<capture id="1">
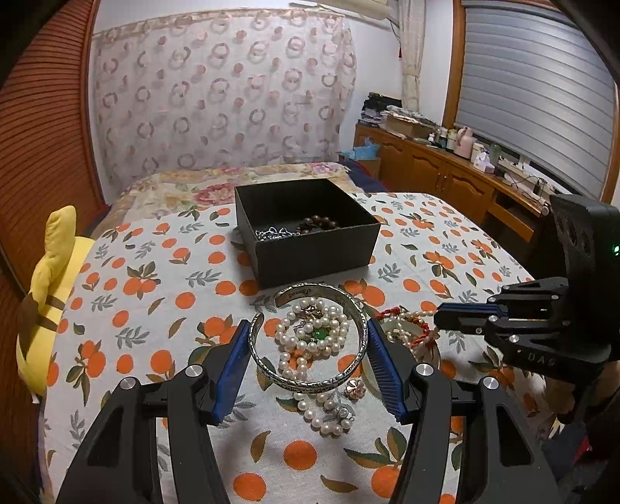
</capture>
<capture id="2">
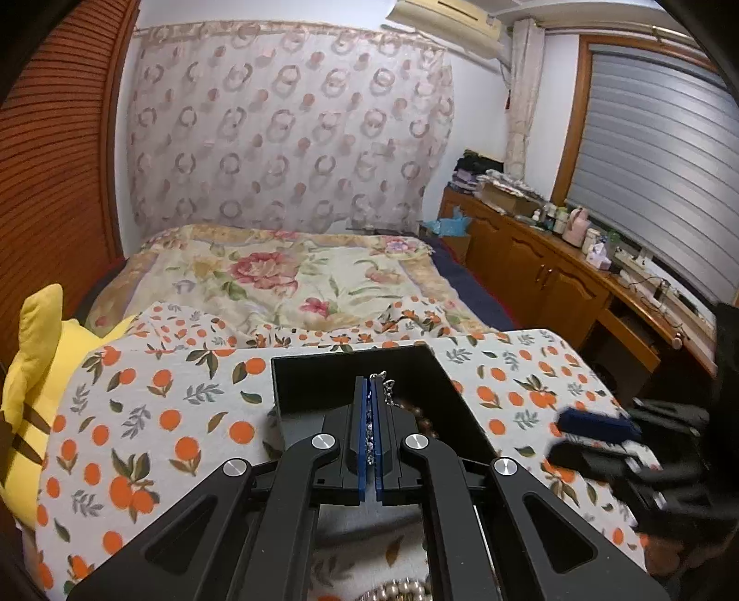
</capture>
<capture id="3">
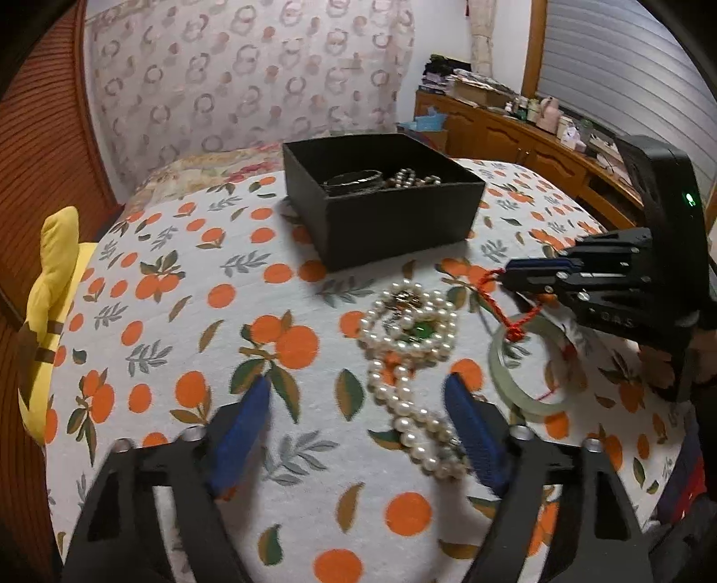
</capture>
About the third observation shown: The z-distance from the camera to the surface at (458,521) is 0.086 m.
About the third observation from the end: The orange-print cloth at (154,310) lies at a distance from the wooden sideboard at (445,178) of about 1.641 m.
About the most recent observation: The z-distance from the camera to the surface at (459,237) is 0.216 m.
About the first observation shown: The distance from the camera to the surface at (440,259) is 0.293 m.
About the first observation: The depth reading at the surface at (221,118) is 1.596 m.
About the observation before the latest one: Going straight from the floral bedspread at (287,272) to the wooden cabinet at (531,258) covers 1.268 m.
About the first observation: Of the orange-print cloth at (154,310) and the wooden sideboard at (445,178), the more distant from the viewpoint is the wooden sideboard.
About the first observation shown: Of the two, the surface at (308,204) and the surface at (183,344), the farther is the surface at (308,204).
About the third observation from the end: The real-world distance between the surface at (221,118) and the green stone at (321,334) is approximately 2.029 m.
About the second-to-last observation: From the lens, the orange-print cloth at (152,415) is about 0.179 m away.
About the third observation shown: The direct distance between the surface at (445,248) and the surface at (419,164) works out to 0.097 m.
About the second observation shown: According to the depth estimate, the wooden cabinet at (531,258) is 1.374 m from the camera.
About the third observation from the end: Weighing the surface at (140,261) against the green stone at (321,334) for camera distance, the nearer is the green stone at (321,334).
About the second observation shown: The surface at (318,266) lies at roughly 1.053 m from the camera.
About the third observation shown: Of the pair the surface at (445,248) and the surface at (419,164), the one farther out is the surface at (419,164).
